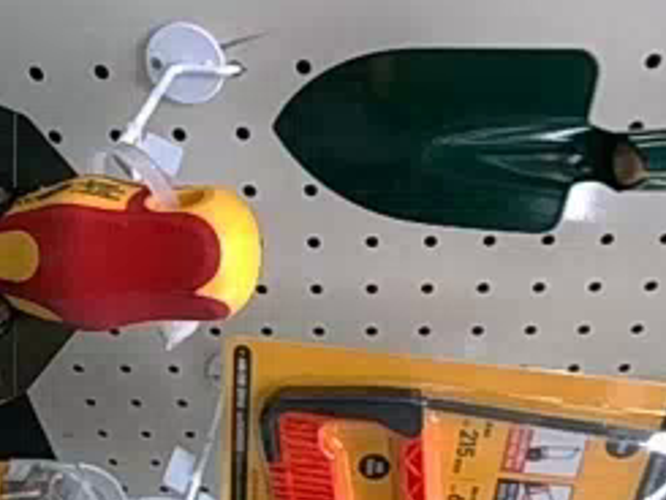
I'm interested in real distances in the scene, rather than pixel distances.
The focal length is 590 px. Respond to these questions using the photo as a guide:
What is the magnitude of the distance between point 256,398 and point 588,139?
17.5 cm

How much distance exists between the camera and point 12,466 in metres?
0.264

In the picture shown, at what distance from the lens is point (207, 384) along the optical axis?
35.3 cm

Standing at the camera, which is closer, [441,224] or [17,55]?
[441,224]

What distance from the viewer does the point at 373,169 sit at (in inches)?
7.49

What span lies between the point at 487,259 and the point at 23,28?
0.772 feet

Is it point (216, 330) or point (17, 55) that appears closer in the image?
point (17, 55)

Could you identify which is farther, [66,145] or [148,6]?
[66,145]

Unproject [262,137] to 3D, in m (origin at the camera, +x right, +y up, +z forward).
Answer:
(-0.032, 0.051, 0.266)

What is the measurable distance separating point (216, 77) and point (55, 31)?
69 mm

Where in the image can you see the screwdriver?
(126, 256)

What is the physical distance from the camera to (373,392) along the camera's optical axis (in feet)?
0.832

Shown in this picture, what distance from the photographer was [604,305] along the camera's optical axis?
12.26 inches

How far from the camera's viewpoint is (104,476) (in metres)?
0.263

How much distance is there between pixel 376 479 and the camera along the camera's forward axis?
0.908 feet

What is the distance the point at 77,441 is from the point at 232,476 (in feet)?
0.532

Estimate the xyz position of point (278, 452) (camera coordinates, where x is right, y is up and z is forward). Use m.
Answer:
(-0.024, -0.091, 0.264)

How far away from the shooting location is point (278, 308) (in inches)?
12.55

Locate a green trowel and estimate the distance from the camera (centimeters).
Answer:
(439, 139), 17.8 centimeters
